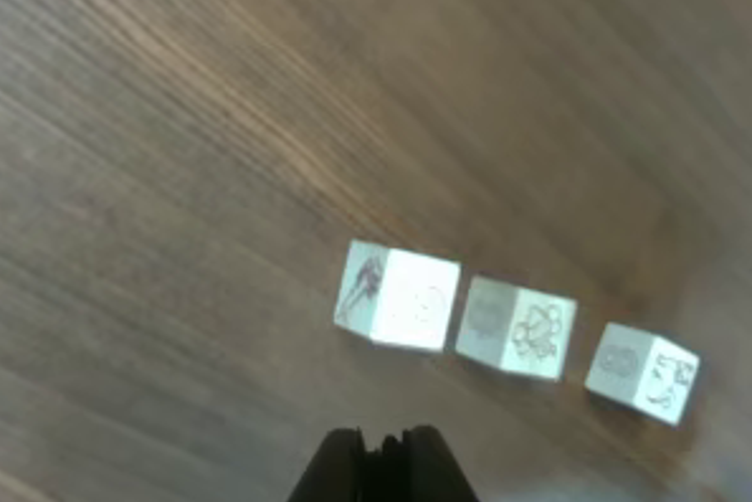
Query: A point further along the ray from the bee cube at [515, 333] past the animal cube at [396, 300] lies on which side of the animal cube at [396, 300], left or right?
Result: Left
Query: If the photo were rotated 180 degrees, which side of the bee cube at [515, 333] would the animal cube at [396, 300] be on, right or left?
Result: Right
